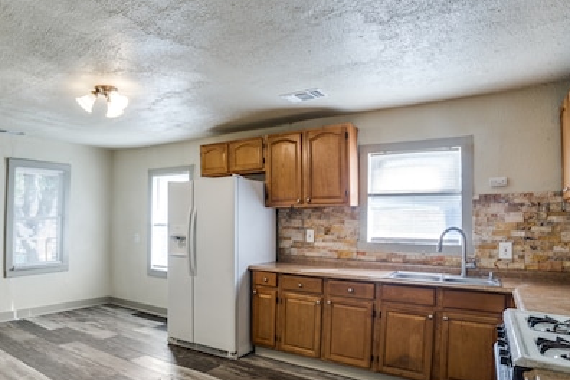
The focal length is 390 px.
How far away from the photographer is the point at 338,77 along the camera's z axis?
313cm

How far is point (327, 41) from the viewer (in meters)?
2.53

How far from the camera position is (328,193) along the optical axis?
3828 millimetres

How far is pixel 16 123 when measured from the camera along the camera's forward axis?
13.6 feet

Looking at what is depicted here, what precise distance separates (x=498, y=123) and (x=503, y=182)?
1.62 ft

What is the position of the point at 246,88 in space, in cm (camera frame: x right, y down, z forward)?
(-34, -83, 330)

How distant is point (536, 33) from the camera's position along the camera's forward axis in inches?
101

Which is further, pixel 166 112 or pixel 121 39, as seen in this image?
pixel 166 112

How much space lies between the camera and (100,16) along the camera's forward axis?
2082 mm

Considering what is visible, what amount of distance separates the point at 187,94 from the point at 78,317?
354 centimetres

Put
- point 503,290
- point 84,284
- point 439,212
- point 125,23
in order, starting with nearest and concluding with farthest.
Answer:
1. point 125,23
2. point 503,290
3. point 439,212
4. point 84,284

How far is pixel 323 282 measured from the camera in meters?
3.53

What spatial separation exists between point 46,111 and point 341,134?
2.96 meters

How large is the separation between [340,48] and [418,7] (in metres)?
0.54

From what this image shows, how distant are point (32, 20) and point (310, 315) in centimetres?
304

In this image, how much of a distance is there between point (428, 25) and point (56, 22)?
2072 millimetres

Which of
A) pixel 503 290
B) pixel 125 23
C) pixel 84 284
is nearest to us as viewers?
pixel 125 23

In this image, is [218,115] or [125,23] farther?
[218,115]

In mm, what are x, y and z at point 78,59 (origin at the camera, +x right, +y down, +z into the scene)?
(-1429, -893, 2584)

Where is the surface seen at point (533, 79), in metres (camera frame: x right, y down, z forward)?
(1.82, -0.81, 3.31)

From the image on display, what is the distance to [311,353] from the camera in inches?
139

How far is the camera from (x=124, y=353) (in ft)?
12.0

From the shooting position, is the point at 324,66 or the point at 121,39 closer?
the point at 121,39
